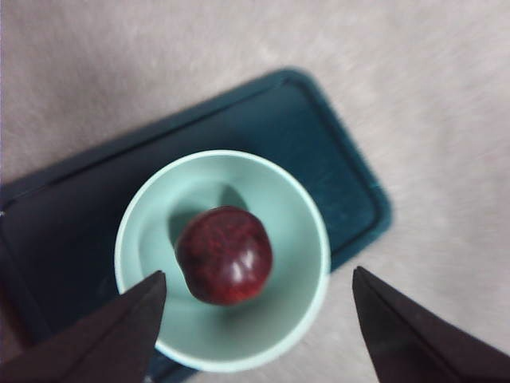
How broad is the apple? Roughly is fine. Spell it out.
Five centimetres.
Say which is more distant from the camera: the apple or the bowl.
The bowl.
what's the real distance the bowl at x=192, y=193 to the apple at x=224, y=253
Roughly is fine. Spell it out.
Six centimetres.
